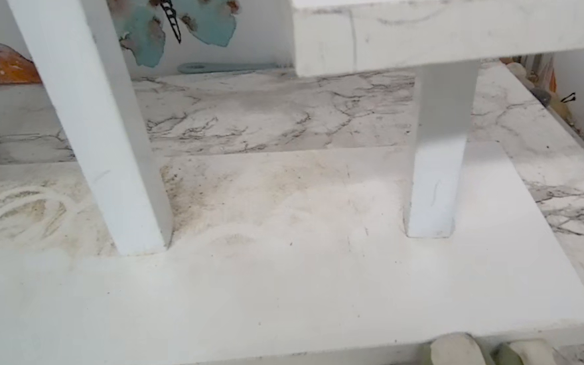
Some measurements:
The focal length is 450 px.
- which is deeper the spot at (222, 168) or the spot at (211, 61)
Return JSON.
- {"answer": "spot at (211, 61)"}
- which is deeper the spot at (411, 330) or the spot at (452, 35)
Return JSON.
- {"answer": "spot at (411, 330)"}
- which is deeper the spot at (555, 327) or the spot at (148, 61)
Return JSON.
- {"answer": "spot at (148, 61)"}
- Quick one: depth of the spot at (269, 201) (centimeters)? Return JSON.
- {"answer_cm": 28.6}
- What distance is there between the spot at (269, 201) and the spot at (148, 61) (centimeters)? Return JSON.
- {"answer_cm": 28.0}
